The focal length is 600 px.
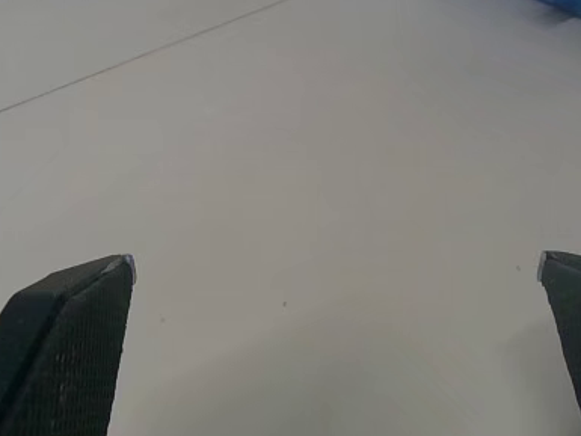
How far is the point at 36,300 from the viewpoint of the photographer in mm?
75

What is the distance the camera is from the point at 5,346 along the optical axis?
0.221ft

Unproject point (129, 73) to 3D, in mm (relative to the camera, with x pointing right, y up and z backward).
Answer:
(-84, 76, -310)

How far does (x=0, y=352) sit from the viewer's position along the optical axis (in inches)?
2.63

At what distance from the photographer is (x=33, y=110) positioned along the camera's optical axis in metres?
0.31

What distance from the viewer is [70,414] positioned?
0.07 metres

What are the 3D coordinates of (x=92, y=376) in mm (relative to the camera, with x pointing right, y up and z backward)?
(-27, -22, -81)

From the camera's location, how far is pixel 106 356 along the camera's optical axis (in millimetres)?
87

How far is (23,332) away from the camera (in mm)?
69

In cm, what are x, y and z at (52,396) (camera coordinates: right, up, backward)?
(-2.7, -2.0, -6.8)

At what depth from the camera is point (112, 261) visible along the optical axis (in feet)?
0.32

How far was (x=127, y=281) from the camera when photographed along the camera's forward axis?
0.328ft
